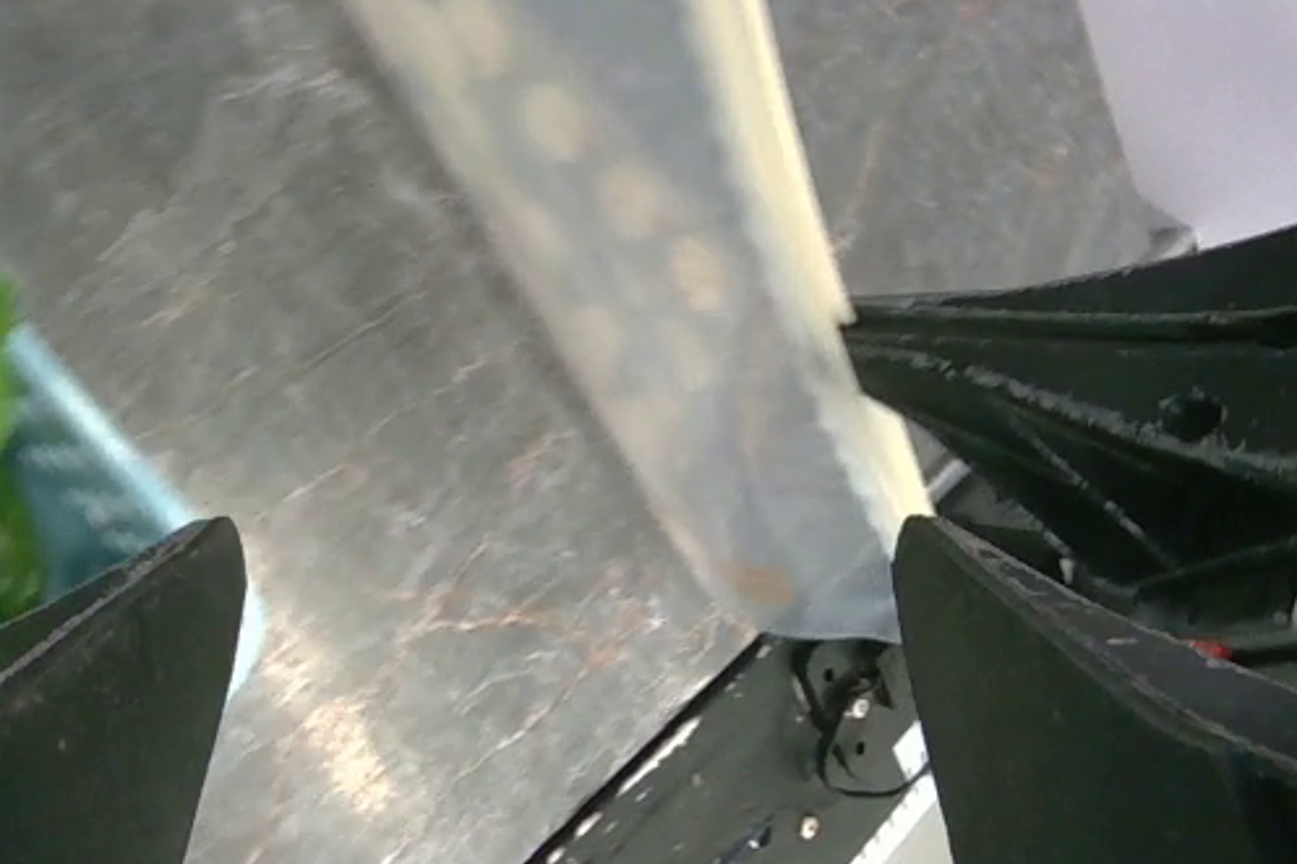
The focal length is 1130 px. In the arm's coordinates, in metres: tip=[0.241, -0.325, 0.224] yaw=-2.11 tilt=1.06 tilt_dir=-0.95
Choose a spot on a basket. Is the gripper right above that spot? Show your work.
Basket: pixel (105, 507)
Where the gripper would land: (143, 496)
Error right in the image ≈ -0.023 m
Error up in the image ≈ 0.000 m
Image right, in the arm's axes = (cos(yaw), sin(yaw)) = (cos(-2.11), sin(-2.11)) = (-0.513, -0.858)
Image up, in the arm's axes = (-sin(yaw), cos(yaw)) = (0.858, -0.513)
Move = error right * image right + error up * image up = -0.023 * (-0.513, -0.858) + 0.000 * (0.858, -0.513) = (0.012, 0.020) m
Target = tip + move = (0.241, -0.325) + (0.012, 0.020) = (0.253, -0.305) m
Length of the move = sqrt(0.012^2 + 0.020^2) = 0.023 m
Lined up (within 0.02 m)? 0.023 >= 0.02, so no
